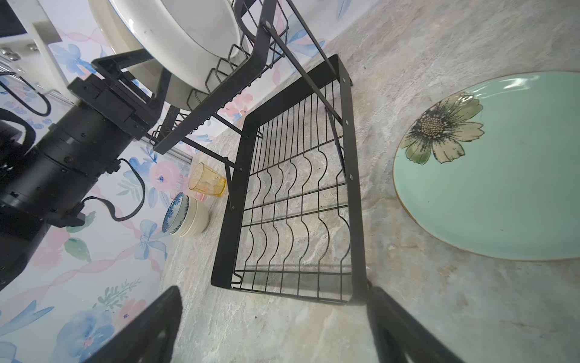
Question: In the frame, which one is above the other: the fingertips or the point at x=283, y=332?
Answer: The fingertips.

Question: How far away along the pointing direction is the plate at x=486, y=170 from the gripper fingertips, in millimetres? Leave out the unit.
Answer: 150

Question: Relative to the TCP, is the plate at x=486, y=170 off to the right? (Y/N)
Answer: Y.

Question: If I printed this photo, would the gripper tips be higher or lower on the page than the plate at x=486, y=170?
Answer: Lower.

